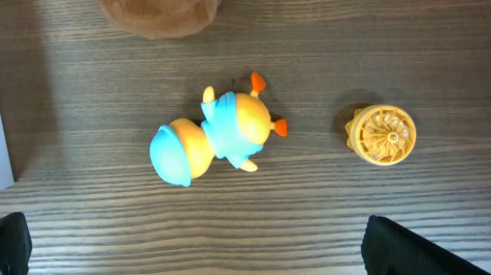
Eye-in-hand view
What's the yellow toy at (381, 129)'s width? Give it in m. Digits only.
0.053
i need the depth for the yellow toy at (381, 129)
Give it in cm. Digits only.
27.7
